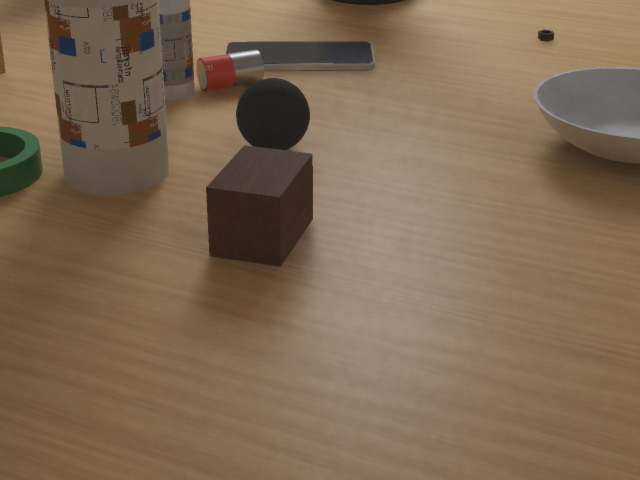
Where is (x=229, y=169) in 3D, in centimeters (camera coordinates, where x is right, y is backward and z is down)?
(-6.6, -82.3, -5.2)

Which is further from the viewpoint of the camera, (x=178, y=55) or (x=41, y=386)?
(x=178, y=55)

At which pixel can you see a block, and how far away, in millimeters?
(260, 205), 789 millimeters

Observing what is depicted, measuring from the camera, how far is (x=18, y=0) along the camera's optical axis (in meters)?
1.413

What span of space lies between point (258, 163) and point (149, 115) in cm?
12.1

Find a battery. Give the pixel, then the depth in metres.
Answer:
(229,70), 1.115 metres

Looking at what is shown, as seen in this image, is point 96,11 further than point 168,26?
No

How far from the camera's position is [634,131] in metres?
1.024

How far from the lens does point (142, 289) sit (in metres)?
0.779

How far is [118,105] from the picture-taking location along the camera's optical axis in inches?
34.61

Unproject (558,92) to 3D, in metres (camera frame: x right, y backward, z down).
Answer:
(0.221, -1.039, -0.137)

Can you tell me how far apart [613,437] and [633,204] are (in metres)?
0.312

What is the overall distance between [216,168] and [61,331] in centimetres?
27.1

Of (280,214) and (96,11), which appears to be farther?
(96,11)

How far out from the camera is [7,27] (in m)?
1.313

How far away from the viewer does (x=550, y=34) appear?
49.89 inches

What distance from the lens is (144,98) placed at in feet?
2.918

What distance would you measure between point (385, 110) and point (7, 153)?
35.4 centimetres

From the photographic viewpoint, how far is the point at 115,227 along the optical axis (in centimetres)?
86.2
